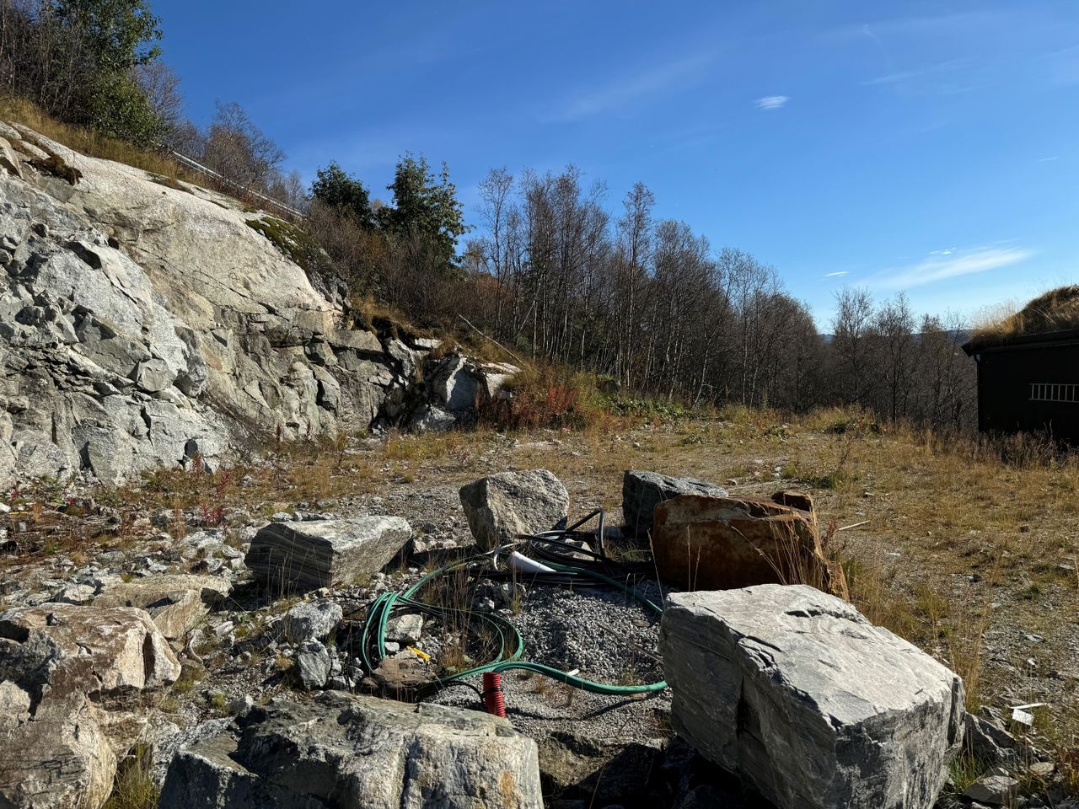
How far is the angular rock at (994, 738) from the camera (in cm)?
273.6
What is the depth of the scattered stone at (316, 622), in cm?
382.2
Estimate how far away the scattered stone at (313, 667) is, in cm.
347.9
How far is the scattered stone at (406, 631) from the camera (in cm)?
395.9
